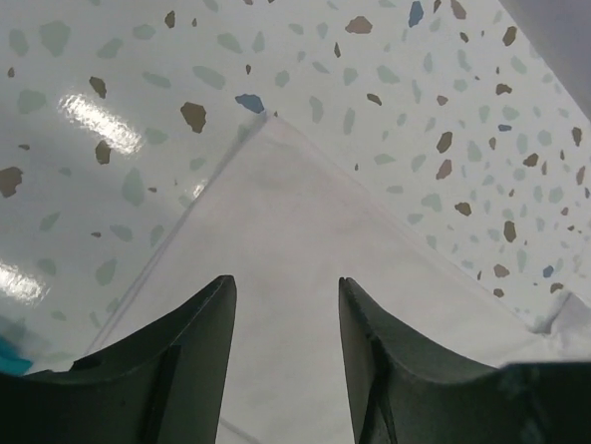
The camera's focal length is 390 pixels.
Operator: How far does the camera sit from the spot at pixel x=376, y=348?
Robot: approx. 82 millimeters
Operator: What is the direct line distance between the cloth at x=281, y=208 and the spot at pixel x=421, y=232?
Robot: approx. 124 millimeters
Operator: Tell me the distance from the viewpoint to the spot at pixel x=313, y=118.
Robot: approx. 277 millimeters
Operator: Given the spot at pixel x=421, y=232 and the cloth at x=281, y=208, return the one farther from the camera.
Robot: the spot at pixel x=421, y=232
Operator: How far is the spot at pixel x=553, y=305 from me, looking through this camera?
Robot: approx. 386 millimeters
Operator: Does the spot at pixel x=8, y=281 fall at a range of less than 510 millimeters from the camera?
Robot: yes
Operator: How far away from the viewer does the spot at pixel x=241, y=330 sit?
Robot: approx. 271 millimeters
